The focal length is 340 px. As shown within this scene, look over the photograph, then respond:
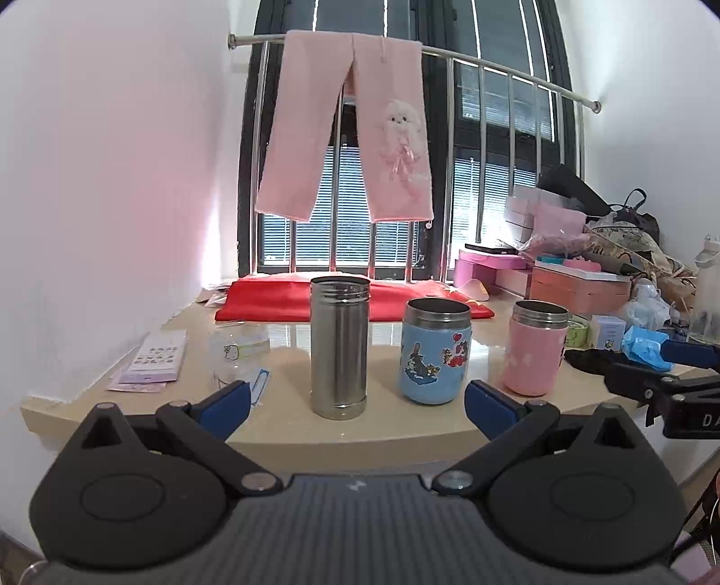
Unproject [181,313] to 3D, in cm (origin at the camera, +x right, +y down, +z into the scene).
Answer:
(-42.6, 3.0, 72.1)

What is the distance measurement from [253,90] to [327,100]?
0.299 meters

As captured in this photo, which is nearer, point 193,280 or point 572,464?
point 572,464

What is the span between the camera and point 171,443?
0.077m

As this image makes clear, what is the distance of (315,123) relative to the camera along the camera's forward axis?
905 mm

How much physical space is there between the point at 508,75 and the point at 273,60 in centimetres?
88.5

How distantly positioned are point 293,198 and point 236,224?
0.289 metres

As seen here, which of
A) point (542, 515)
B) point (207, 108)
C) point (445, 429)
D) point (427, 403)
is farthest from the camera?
point (207, 108)

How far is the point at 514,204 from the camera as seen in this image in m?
1.044

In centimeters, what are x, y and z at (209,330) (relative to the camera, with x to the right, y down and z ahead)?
(-29.9, 6.0, 61.8)

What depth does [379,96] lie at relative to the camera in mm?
918

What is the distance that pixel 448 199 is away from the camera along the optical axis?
1.102 m

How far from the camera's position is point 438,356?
355 millimetres

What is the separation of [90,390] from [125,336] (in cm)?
13.9

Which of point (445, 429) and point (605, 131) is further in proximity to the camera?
point (605, 131)

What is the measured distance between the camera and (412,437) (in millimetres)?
322

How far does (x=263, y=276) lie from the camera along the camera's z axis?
3.298 feet

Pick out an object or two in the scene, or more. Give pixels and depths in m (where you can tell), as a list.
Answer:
- table (135, 396): 0.348 m
- blue cup (434, 353): 0.355 m
- pink cup (535, 348): 0.374 m
- clear cup (238, 353)
- steel cup (339, 346): 0.335 m
